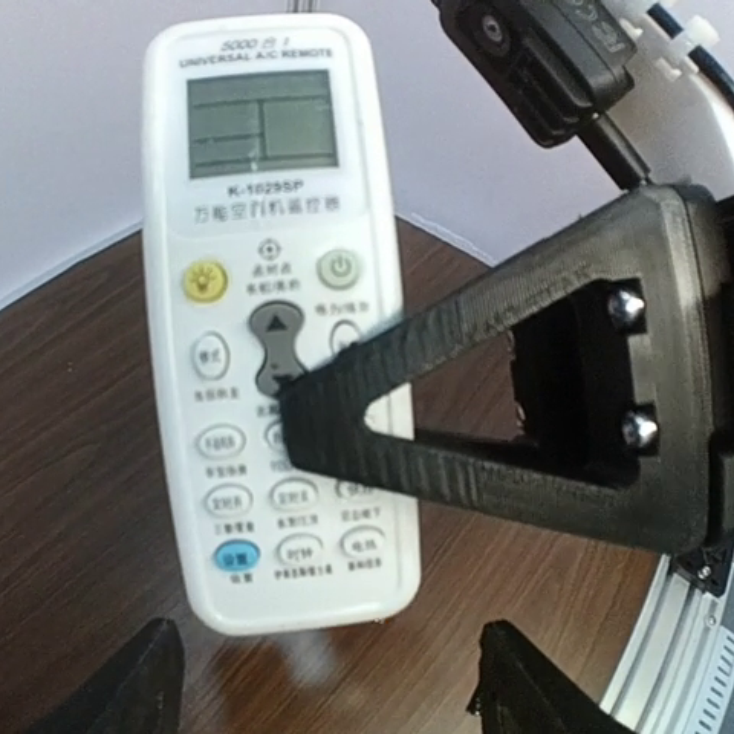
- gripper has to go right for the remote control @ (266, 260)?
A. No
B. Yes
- A
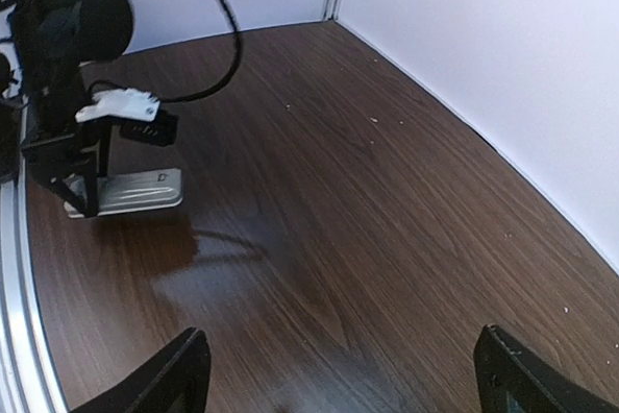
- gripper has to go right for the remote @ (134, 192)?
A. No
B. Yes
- A
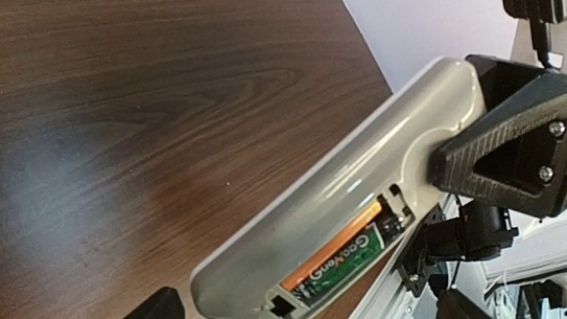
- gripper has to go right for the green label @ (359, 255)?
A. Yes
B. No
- A
